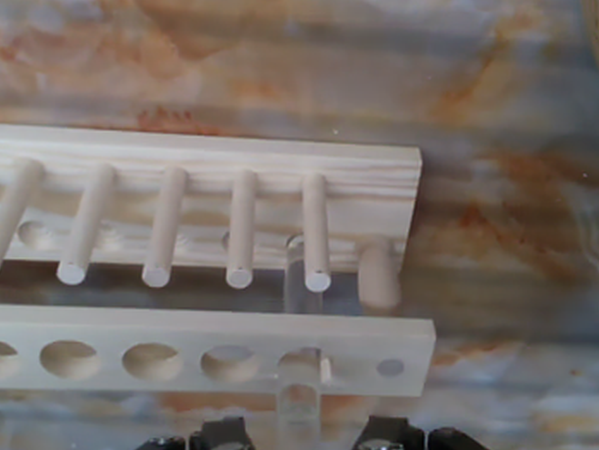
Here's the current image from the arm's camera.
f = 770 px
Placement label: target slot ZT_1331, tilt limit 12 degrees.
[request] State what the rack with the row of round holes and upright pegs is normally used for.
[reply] It is normally used to hold test tubes upright and let them dry.
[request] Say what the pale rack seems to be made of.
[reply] Light-coloured wood
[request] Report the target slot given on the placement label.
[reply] ZT_1331
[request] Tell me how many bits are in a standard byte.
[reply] Eight bits
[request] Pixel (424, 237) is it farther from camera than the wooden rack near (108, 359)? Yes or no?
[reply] Yes
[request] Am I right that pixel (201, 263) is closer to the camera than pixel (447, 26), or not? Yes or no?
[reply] No
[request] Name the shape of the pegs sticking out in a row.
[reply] Cylindrical, like short rods
